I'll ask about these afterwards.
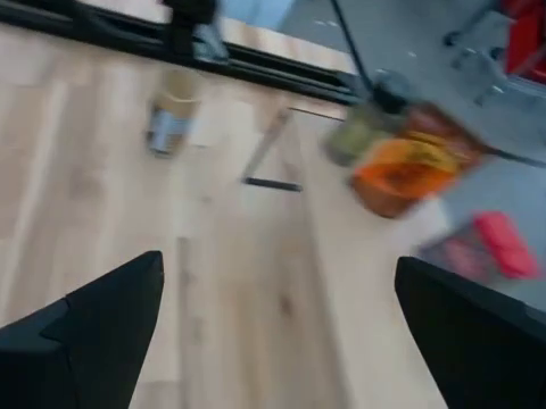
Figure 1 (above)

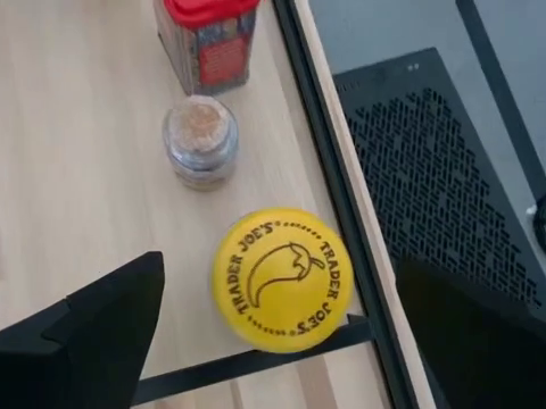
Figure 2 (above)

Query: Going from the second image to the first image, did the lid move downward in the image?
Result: No
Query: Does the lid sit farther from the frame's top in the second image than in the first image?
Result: Yes
